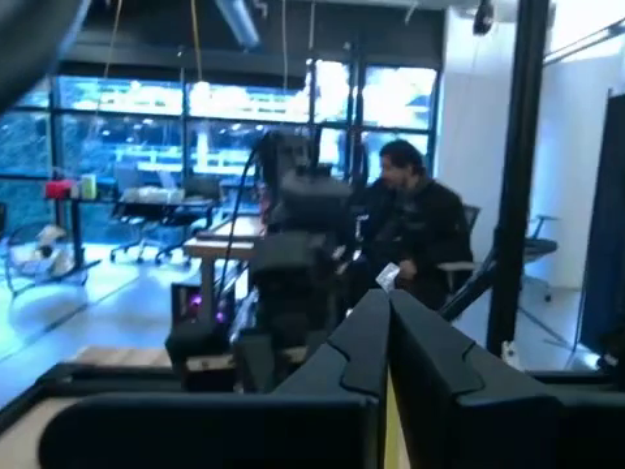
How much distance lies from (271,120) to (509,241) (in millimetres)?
4151

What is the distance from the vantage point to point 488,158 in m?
3.993

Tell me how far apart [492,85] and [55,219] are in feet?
15.560

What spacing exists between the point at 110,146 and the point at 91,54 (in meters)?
0.941

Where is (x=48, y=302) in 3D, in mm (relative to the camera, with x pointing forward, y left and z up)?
(3734, 2209, -579)

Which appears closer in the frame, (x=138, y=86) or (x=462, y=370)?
(x=462, y=370)

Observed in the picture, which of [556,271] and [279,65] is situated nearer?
[556,271]

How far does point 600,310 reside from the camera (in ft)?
8.757

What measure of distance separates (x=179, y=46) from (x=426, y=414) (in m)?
5.043

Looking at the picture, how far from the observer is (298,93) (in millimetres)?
4493

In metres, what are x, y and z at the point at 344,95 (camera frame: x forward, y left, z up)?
(4.399, -0.343, 1.445)

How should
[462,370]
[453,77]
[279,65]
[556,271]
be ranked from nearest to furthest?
[462,370] < [556,271] < [453,77] < [279,65]

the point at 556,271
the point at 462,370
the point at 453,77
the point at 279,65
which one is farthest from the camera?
the point at 279,65

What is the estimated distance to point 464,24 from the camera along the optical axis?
4064 millimetres

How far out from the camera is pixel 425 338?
0.076 metres

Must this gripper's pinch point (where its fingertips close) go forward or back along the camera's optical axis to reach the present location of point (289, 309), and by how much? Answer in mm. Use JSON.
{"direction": "forward", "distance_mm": 226}

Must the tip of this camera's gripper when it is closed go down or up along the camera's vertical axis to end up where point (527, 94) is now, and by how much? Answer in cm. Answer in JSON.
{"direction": "up", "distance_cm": 23.0}

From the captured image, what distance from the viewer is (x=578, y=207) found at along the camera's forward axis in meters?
3.515

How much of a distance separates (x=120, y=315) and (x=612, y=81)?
15.147ft

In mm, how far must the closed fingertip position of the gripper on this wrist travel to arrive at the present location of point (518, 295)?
641

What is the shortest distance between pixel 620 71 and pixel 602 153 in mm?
1381

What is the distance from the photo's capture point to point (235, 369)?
1.079ft

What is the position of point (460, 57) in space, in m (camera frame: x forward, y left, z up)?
(4.083, -1.476, 1.758)

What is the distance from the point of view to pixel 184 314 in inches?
103.95

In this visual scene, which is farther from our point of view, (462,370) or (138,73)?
(138,73)

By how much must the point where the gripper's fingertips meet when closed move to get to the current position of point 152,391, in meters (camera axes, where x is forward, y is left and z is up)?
(0.591, 0.275, -0.233)

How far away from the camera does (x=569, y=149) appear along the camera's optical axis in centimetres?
361.4
